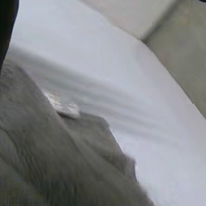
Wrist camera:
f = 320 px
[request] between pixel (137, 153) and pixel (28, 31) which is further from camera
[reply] Pixel (28, 31).
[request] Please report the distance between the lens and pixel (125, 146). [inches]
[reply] 14.9 in.
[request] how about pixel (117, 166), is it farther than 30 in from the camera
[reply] No.
